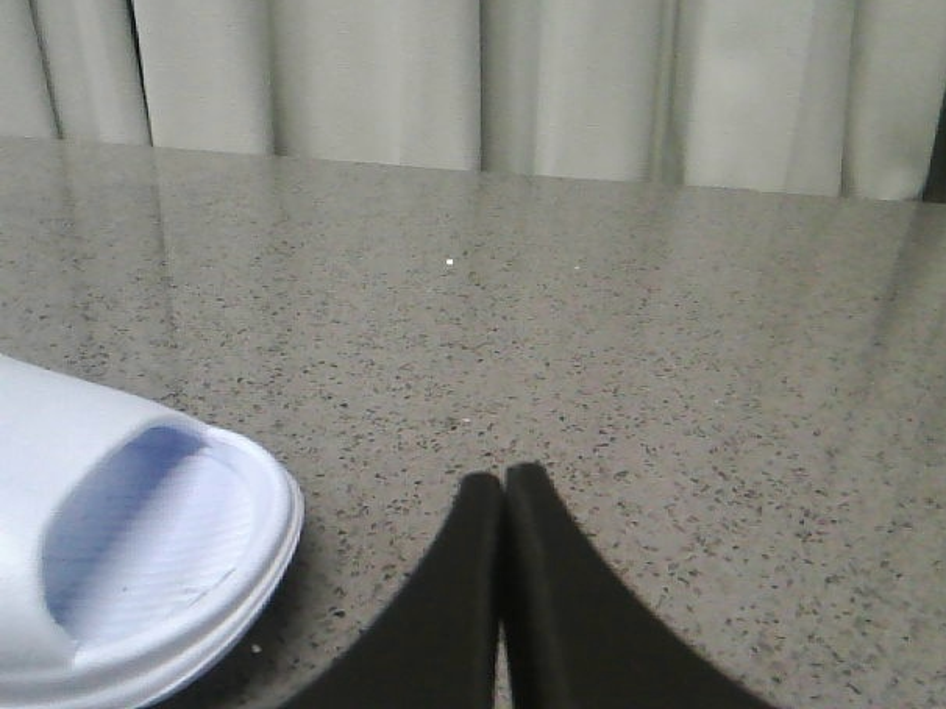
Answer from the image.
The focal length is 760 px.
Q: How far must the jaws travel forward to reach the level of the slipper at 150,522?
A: 7.2 centimeters
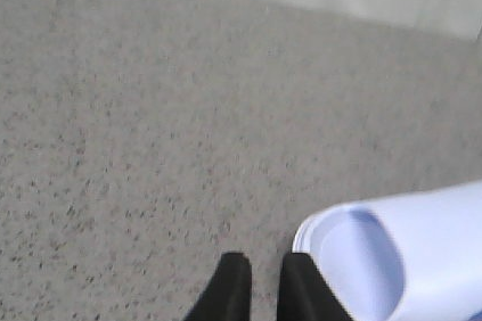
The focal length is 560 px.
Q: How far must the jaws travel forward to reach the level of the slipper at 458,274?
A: 12.9 centimeters
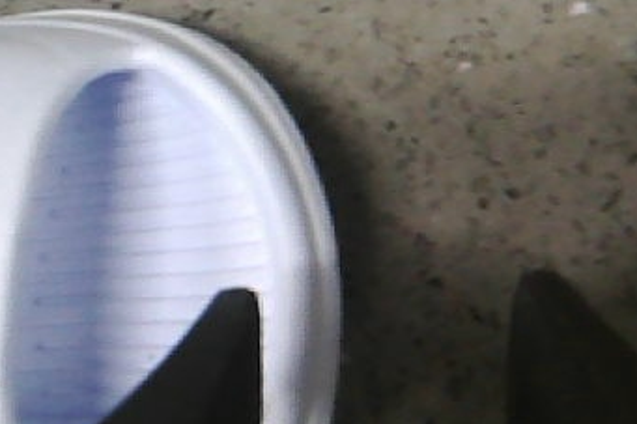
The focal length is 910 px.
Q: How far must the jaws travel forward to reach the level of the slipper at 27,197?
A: 3.6 centimeters
